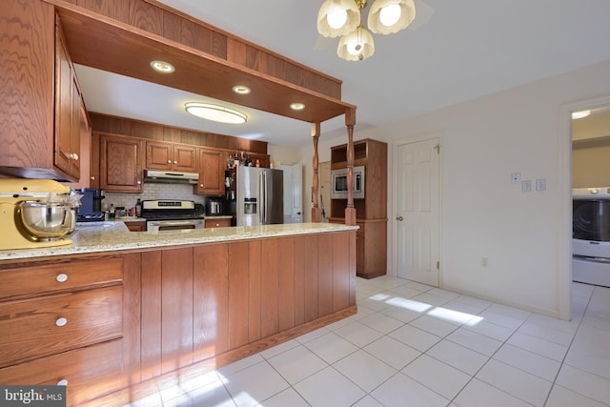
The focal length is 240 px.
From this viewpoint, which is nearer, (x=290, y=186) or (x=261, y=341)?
(x=261, y=341)

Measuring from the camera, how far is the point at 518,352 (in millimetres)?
1872

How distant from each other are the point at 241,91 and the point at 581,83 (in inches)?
125

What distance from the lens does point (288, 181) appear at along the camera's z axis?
5.51 meters

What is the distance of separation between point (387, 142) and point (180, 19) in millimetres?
3237

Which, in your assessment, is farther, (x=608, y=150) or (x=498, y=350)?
(x=608, y=150)

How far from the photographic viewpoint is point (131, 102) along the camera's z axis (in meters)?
3.19

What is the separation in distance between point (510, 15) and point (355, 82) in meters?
1.26

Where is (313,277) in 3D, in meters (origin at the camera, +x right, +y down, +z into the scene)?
(0.07, 0.67, 2.21)

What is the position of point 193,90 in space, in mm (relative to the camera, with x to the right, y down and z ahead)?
(-982, -1003, 2166)

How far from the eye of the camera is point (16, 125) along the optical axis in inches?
45.0

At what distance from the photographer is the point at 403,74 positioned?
8.00 feet

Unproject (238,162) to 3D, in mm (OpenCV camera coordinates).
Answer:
(-1225, -758, 4531)

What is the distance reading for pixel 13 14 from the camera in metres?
1.13

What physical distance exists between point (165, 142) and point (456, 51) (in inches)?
164

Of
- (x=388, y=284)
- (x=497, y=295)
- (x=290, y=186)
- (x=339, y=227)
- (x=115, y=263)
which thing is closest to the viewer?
(x=115, y=263)

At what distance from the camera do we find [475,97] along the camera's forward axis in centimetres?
296

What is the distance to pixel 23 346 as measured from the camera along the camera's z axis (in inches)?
44.2

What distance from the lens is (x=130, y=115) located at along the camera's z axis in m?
3.72

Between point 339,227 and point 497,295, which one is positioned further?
point 497,295

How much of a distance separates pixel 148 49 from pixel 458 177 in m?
3.44

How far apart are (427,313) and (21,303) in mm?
3019

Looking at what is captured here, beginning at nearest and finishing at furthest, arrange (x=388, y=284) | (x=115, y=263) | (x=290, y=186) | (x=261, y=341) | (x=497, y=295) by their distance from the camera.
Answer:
(x=115, y=263) < (x=261, y=341) < (x=497, y=295) < (x=388, y=284) < (x=290, y=186)
